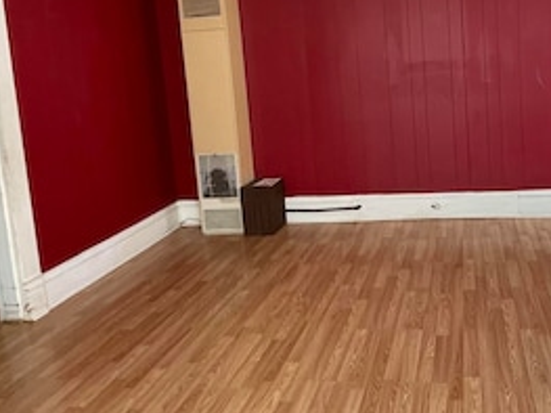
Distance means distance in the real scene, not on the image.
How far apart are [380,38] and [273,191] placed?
1.57m

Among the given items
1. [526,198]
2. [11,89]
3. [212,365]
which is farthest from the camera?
[526,198]

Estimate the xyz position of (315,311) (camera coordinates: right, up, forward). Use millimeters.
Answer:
(261, -562, 3256)

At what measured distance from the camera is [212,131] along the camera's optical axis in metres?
4.72

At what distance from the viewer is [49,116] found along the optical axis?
3.84 m

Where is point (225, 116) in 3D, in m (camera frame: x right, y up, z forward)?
(-0.38, 0.78, 4.64)

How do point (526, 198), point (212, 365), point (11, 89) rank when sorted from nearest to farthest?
point (212, 365) < point (11, 89) < point (526, 198)

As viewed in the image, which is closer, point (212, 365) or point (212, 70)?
point (212, 365)

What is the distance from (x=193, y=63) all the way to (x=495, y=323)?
3155 millimetres

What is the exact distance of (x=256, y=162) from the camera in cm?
504

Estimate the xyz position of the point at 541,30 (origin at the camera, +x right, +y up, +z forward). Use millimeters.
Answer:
(2128, 1402, 3880)

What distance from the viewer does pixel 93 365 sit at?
10.1 feet

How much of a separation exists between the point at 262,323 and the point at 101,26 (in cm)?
258

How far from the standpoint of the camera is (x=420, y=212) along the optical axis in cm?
461

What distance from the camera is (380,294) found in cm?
334

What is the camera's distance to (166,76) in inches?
199

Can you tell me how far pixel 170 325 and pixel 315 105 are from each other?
7.26 feet

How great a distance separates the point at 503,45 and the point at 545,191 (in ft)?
4.14

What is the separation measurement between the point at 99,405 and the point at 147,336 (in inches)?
23.5

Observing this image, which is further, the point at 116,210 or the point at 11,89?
the point at 116,210

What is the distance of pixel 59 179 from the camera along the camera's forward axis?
13.0 feet

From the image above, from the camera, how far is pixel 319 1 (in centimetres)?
442
